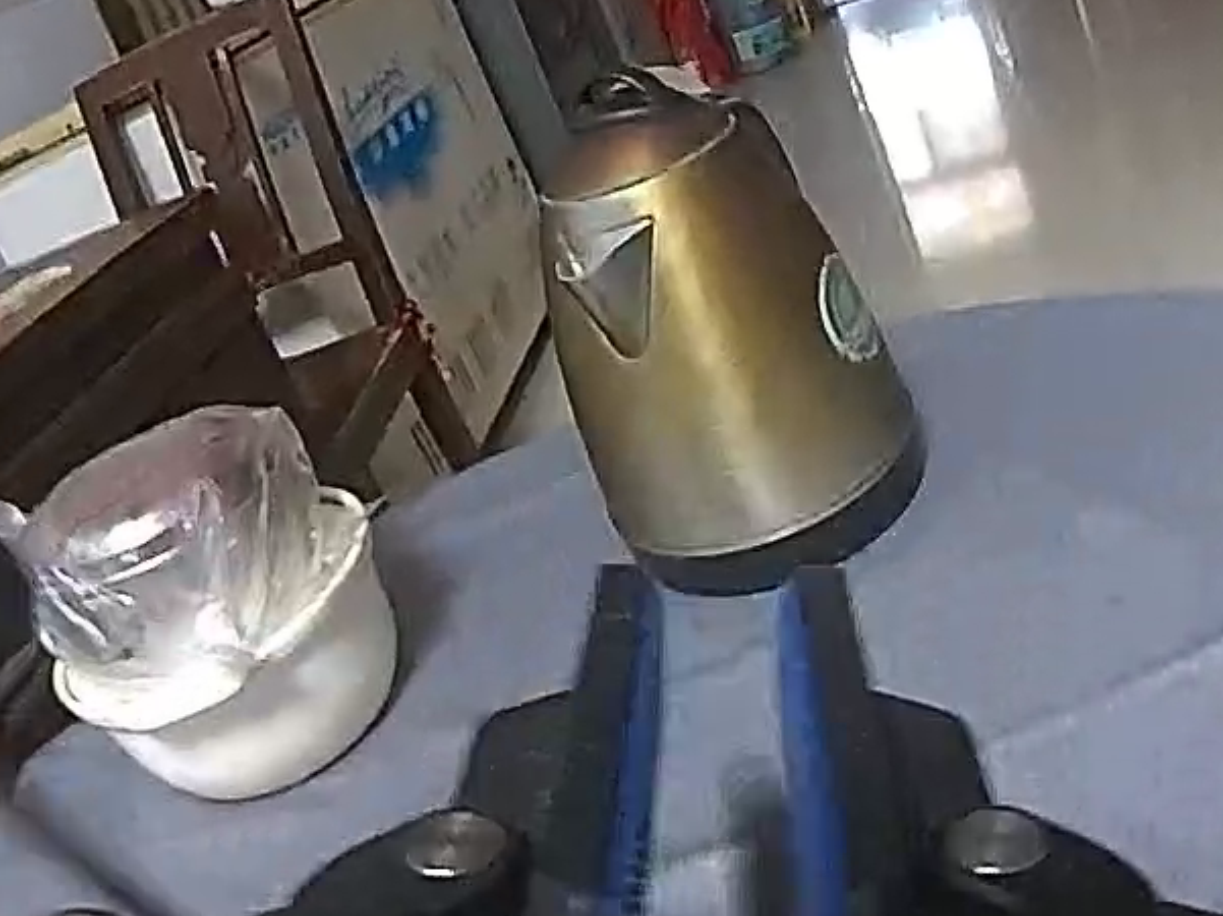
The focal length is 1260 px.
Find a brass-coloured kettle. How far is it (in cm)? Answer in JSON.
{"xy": [745, 410], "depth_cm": 53.3}
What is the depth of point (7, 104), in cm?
205.3
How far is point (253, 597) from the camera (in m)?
0.51
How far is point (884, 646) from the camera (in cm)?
49.3
